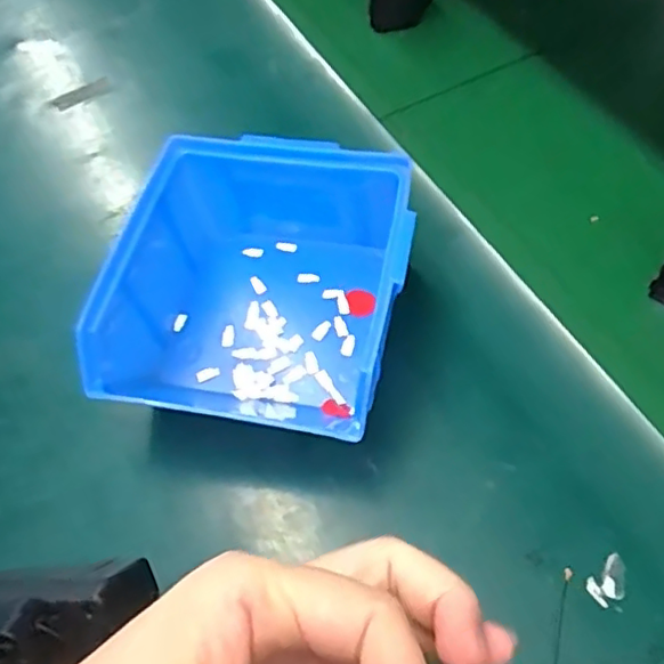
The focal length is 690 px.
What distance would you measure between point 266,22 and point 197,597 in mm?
412

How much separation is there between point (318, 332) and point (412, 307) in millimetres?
48

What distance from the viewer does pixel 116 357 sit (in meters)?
0.34

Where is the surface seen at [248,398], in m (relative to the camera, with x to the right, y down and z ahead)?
(-0.039, 0.031, 0.327)

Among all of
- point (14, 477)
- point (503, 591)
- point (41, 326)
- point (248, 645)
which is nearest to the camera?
point (248, 645)

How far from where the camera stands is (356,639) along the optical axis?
0.17 m

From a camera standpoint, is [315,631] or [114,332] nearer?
[315,631]

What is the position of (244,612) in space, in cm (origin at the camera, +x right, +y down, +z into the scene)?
(-2.2, 7.0, 17.4)

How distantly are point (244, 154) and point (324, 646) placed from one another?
9.17 inches

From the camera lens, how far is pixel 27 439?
1.081 ft

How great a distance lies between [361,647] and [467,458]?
133 millimetres

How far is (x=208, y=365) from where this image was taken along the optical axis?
0.34 m

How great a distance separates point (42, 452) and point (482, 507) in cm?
20.2

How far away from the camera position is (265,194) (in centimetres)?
35.4

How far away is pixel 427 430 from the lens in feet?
1.00

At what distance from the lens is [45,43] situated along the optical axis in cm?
50.6

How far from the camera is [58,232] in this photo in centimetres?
39.9

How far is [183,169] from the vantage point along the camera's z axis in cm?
34.7

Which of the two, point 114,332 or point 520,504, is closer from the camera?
point 520,504

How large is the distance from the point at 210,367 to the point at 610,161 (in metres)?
0.25

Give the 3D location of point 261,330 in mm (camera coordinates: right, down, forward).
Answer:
(-35, -1, 344)

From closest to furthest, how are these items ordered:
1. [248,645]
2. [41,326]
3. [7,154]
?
[248,645], [41,326], [7,154]

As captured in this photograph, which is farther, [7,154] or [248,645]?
[7,154]
